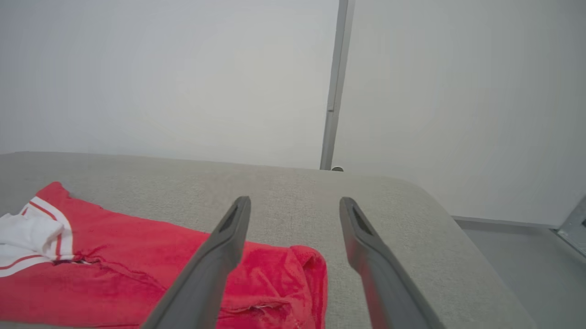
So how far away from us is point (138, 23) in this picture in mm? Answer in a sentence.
Its depth is about 562 millimetres.
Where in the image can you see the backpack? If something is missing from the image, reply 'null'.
null
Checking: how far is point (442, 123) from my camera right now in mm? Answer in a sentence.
It's roughly 638 millimetres from the lens.
